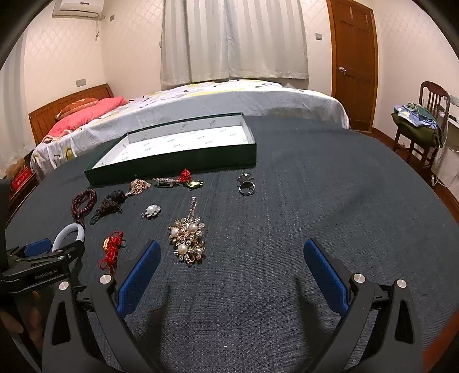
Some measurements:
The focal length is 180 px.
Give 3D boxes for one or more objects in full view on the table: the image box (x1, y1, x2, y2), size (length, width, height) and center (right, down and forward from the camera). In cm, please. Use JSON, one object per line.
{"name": "pearl flower brooch", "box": [168, 197, 205, 267], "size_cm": [6.1, 3.5, 2.0], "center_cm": [-4.1, 4.2, 16.0]}

